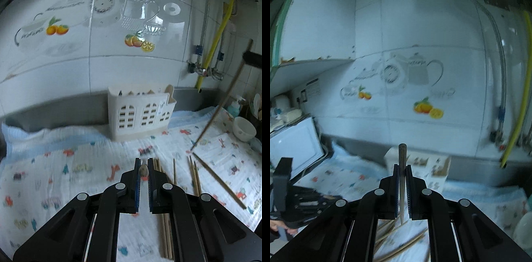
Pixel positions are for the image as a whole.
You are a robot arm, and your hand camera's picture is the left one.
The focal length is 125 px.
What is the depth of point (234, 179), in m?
0.269
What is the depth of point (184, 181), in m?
0.264
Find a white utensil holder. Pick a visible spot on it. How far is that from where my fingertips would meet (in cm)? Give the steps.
Where the fingertips would meet: at (144, 162), depth ~ 13.1 cm
White utensil holder: at (140, 115), depth ~ 31.4 cm
Ahead = object depth - fingertip depth = 31.4 - 13.1 = 18.3 cm
Right of the fingertips ~ -1.2 cm
Down from the fingertips ~ -7.3 cm
Distance = sqrt(ahead**2 + right**2 + down**2) = sqrt(18.3**2 + (-1.2)**2 + (-7.3)**2) = 19.7 cm
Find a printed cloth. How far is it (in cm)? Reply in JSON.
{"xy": [53, 161], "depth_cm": 25.3}
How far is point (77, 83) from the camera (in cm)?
30.0
